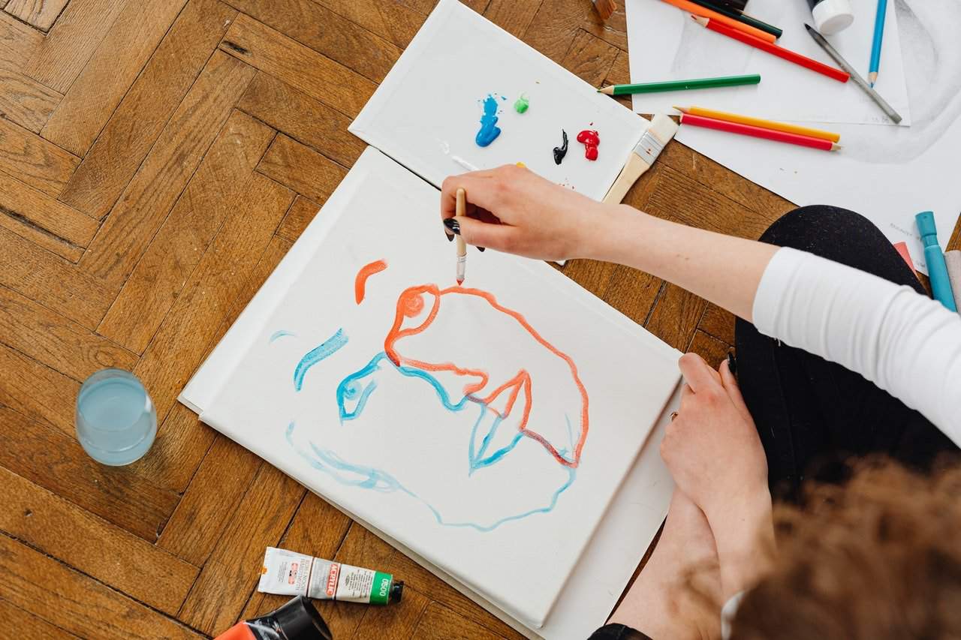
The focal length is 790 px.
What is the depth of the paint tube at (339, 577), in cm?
82.4
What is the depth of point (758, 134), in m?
0.955
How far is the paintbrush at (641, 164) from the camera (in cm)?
94.2
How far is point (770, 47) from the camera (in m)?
0.972
